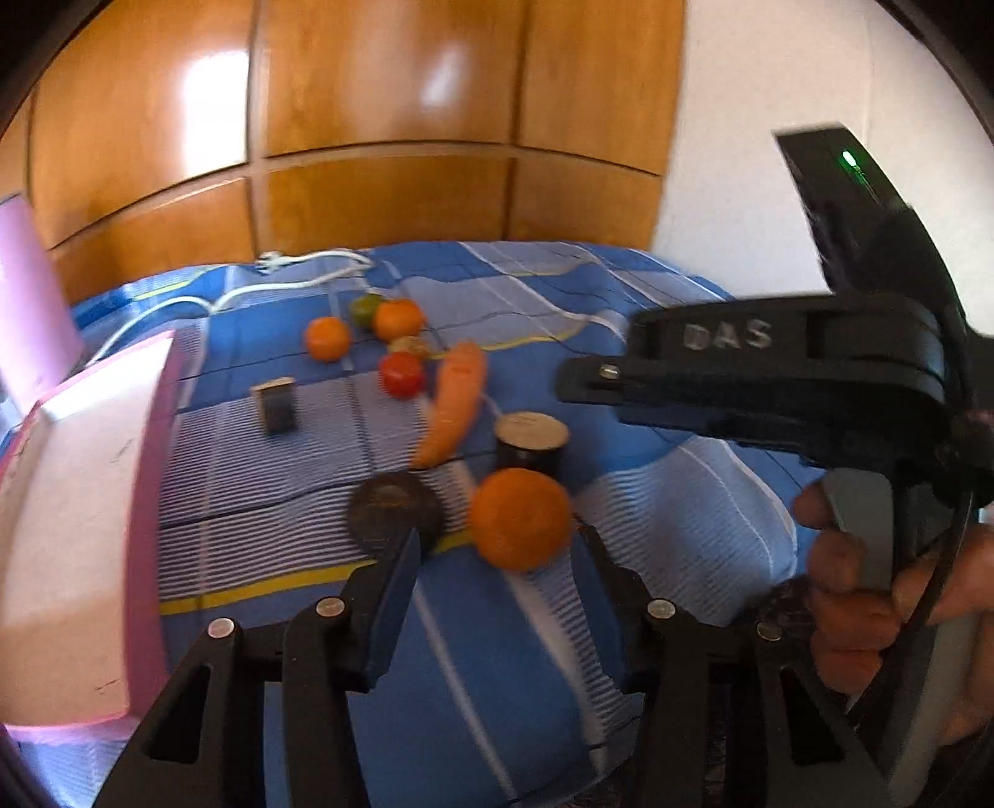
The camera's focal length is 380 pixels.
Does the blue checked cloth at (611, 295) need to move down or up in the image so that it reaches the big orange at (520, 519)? Down.
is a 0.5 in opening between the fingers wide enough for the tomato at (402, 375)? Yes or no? No.
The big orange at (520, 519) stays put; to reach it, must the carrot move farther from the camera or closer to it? Closer.
